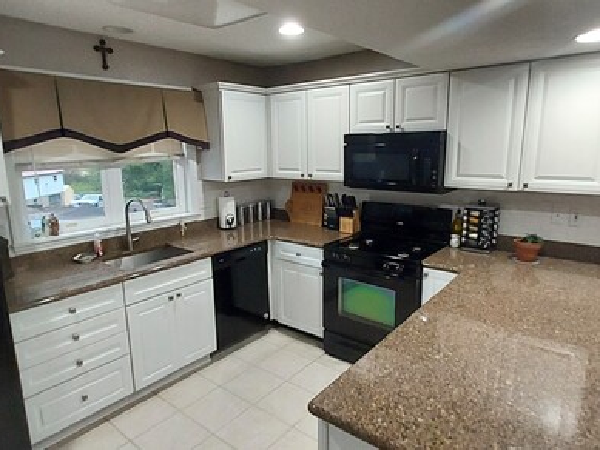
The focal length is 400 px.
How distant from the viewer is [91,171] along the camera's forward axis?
274 centimetres

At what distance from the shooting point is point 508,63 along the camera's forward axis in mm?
2264

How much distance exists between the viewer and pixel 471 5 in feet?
4.20

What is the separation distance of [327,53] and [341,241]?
152 centimetres

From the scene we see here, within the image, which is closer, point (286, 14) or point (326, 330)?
point (286, 14)

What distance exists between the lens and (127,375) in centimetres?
236

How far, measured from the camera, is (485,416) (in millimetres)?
1058

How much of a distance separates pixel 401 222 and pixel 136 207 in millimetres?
2035

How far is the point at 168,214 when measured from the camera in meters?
3.22

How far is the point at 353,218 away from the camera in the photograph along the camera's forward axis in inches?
127

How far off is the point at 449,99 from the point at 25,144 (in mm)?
2524

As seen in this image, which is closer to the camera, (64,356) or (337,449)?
(337,449)

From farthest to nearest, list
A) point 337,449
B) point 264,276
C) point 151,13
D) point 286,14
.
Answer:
point 264,276
point 151,13
point 286,14
point 337,449

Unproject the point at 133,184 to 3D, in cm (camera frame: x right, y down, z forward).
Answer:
(-128, -31, 300)

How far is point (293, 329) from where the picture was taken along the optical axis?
3.36 m

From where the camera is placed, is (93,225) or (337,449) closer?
(337,449)

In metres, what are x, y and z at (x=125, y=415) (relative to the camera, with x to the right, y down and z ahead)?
(-1.05, 1.15, 2.36)

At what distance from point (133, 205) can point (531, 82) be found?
2.74 metres

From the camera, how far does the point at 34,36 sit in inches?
89.9

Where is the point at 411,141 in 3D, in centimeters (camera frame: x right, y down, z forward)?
(71, -54, 257)

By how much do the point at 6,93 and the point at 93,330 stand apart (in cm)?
139

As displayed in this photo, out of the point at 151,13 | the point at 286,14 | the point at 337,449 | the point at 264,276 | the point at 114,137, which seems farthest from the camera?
the point at 264,276

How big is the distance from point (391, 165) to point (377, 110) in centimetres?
41
